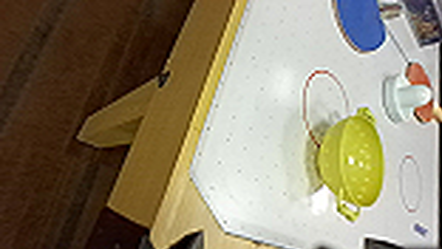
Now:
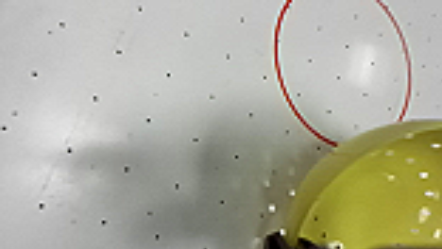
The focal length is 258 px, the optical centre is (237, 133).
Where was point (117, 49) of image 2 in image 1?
[256, 106]
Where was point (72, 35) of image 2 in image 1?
[244, 100]
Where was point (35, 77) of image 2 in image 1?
[234, 118]
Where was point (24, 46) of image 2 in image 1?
[231, 105]
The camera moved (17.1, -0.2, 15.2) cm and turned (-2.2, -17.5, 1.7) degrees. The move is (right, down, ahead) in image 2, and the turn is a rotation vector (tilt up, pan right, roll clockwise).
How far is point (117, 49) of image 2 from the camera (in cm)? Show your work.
In image 1: (256, 106)
Lens distortion: small
With the camera's turn undone = (256, 106) rotated by (2.2, 17.5, -1.7) degrees = (339, 92)
Parallax in x = 339 − 117 = 222 px
Pixels from centre = 339 − 237 = 102 px
Depth = (focal length × move right − pixels from centre × move ahead) / parallax = (258 × 17.1 − 102 × 15.2) / 222 = (4411.8 − 1550.4) / 222 = 2861.4 / 222 = 12.9 cm
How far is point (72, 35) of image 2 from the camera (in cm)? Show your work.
In image 1: (244, 100)
Lens distortion: small
With the camera's turn undone = (244, 100) rotated by (2.2, 17.5, -1.7) degrees = (325, 86)
Parallax in x = 325 − 72 = 253 px
Pixels from centre = 325 − 237 = 88 px
Depth = (focal length × move right − pixels from centre × move ahead) / parallax = (258 × 17.1 − 88 × 15.2) / 253 = (4411.8 − 1337.6) / 253 = 3074.2 / 253 = 12.2 cm
